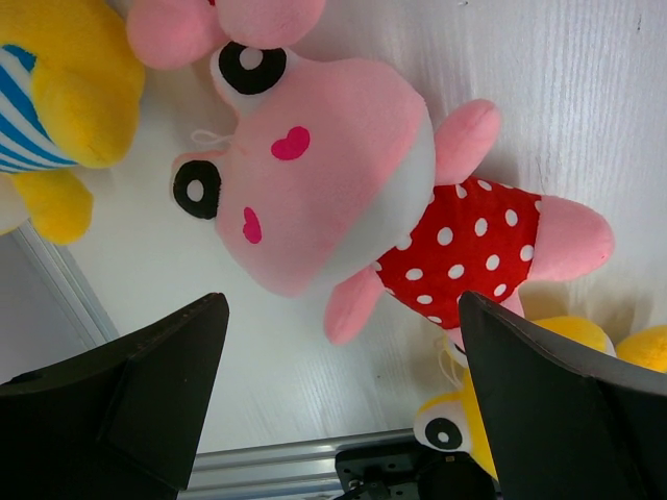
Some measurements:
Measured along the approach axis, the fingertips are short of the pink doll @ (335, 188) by 4.2cm.
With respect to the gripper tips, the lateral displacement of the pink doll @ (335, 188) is 0.3cm to the left.
